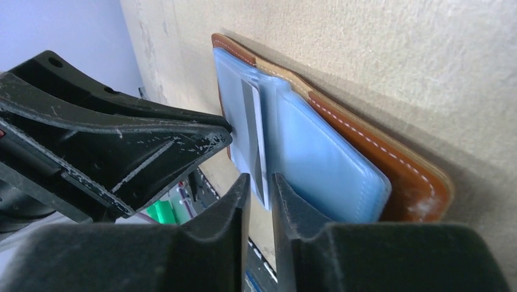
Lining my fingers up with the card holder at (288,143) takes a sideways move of 1.3 cm right.
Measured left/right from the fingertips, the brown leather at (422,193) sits 4.8 cm right.
